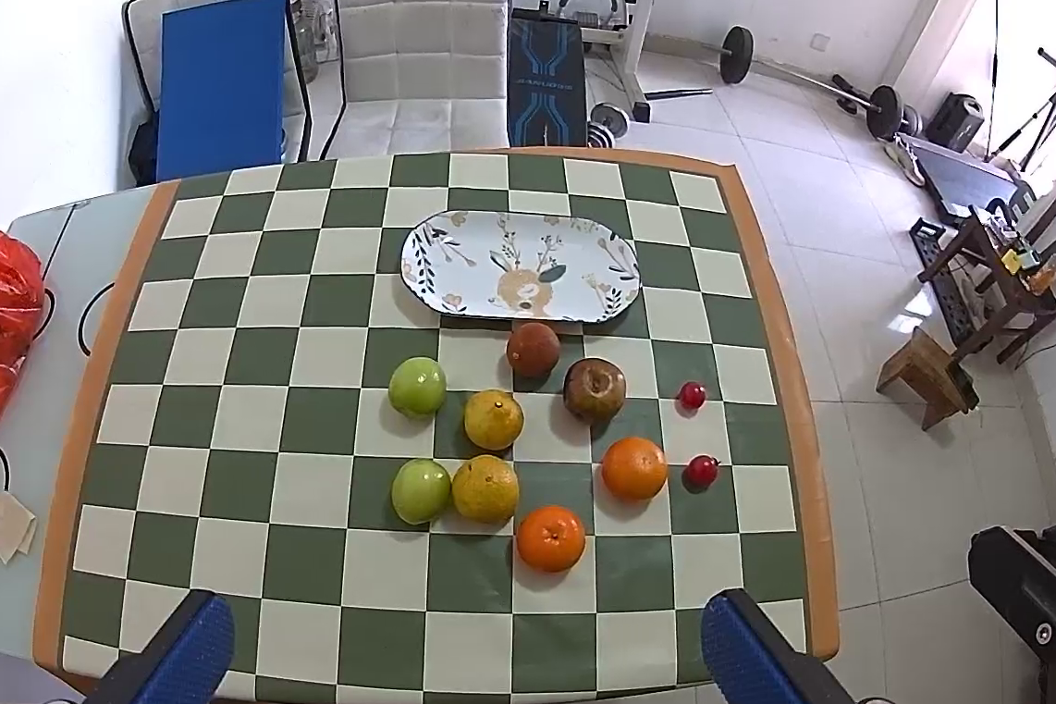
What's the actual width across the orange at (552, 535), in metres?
Roughly 0.06 metres.
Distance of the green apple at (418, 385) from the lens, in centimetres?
Roughly 55 centimetres.
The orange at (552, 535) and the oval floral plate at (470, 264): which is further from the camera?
The oval floral plate.
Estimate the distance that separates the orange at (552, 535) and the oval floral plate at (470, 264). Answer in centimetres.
Roughly 33 centimetres.
